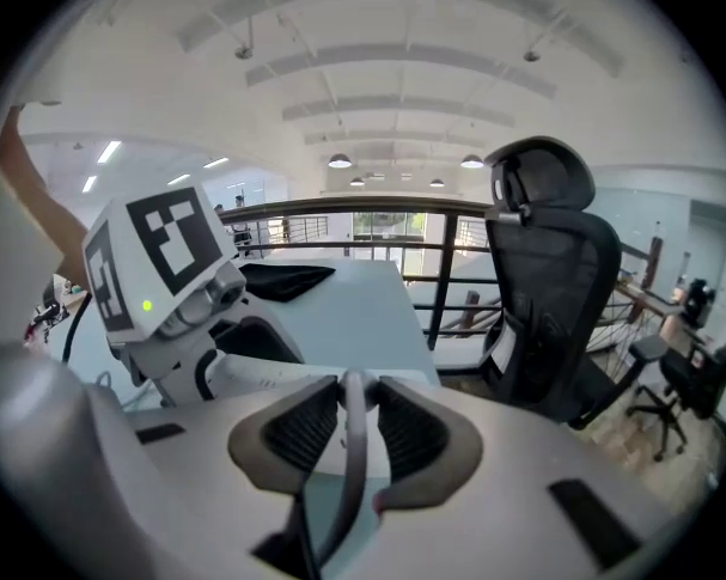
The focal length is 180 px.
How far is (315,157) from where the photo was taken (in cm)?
502.7

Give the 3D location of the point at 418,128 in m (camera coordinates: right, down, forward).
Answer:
(1.446, -4.193, 3.611)

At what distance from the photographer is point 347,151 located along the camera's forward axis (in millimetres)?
4655

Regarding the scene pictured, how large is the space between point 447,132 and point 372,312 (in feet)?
18.831

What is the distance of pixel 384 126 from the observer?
3.662m

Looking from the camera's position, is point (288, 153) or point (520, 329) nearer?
point (520, 329)

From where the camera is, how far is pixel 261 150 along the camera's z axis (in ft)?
10.095

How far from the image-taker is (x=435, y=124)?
3364 mm

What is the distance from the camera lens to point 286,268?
0.549 m

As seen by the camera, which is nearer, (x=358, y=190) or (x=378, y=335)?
(x=378, y=335)

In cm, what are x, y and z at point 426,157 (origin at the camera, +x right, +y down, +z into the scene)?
(193.9, -402.7, 454.9)

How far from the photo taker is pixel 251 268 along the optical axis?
0.550 m

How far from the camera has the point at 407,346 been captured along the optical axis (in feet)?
0.804

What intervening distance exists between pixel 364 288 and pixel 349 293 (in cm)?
4.3

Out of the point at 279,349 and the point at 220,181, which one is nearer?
the point at 279,349

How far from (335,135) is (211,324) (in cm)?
595.1

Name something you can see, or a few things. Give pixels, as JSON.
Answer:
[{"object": "thin grey cord", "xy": [349, 457]}]

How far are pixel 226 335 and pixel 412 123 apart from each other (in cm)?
553.9
